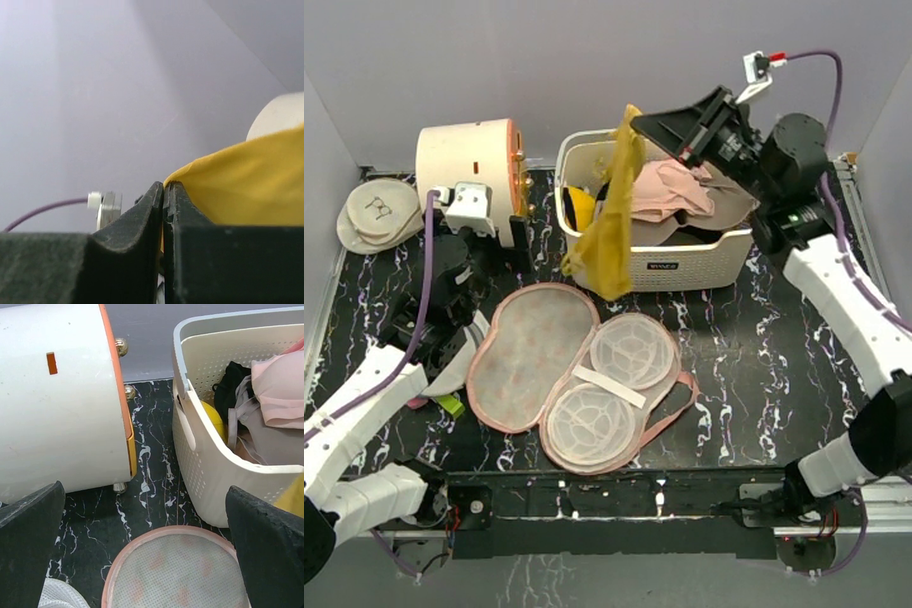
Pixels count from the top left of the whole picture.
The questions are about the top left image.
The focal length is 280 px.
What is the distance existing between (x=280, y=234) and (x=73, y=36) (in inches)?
30.49

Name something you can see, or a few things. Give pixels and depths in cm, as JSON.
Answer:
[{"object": "bra", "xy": [278, 184], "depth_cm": 17.1}]

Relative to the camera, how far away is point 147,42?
0.740 m

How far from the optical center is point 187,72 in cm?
77.1

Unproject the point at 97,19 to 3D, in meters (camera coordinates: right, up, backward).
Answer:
(-0.137, 0.337, -0.714)

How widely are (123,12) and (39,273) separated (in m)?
0.784

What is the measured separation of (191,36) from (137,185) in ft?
1.467

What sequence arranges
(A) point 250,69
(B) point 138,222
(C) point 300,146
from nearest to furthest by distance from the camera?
(B) point 138,222 < (C) point 300,146 < (A) point 250,69

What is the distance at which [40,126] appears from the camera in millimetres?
741

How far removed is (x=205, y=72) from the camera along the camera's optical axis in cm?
77.8

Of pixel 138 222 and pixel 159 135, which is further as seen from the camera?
pixel 159 135

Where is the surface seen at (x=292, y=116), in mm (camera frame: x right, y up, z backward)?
(239, 60, -445)

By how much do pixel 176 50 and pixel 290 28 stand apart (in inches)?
11.49

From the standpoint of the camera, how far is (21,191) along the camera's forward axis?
0.765m

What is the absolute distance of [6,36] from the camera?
69.5 cm

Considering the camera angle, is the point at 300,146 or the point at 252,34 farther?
the point at 252,34

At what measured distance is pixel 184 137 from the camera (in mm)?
805

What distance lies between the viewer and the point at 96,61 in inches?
28.81
